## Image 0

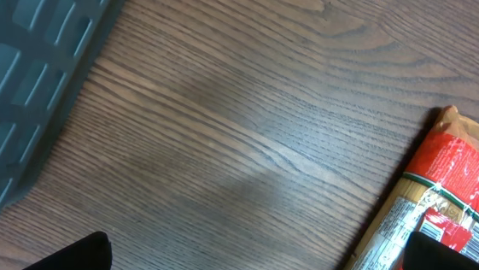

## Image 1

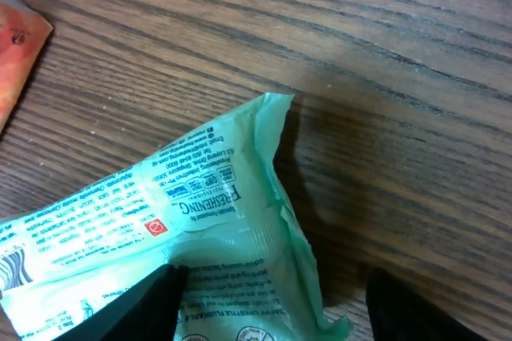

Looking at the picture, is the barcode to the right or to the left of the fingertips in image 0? Right.
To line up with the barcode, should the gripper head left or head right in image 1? Left.
